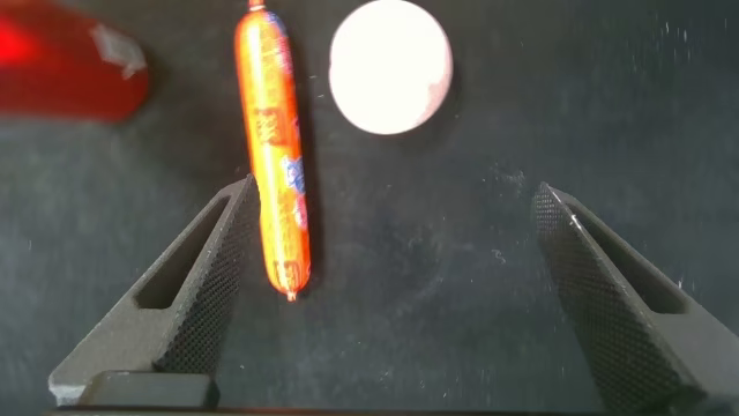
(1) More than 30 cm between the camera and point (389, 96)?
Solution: Nope
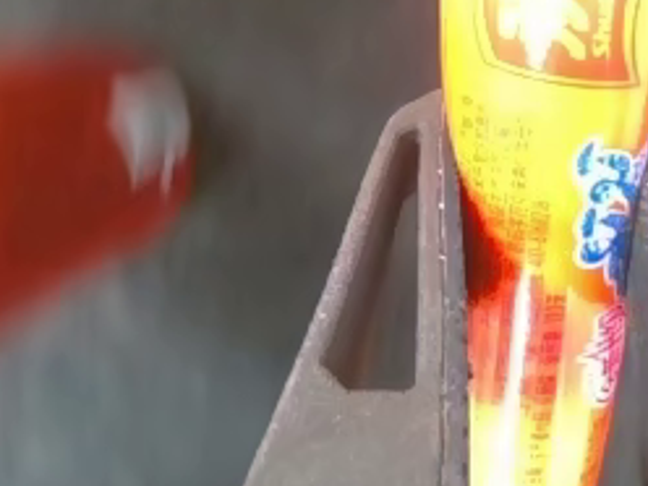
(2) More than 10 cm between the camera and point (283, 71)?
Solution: Yep
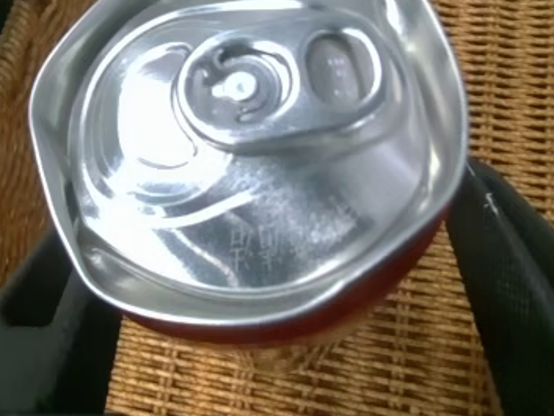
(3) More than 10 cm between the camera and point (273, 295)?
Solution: Nope
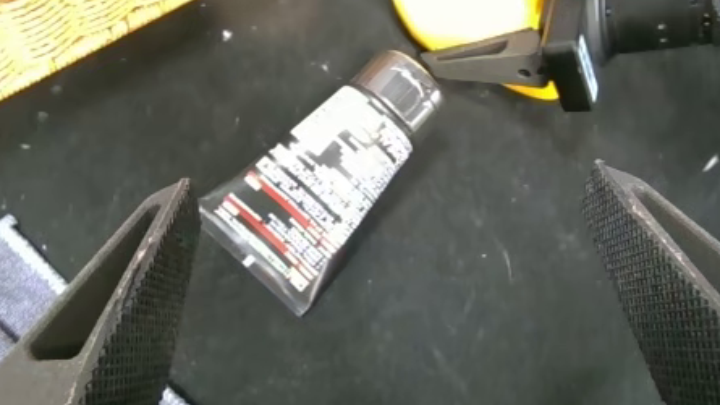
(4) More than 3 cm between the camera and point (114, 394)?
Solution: Yep
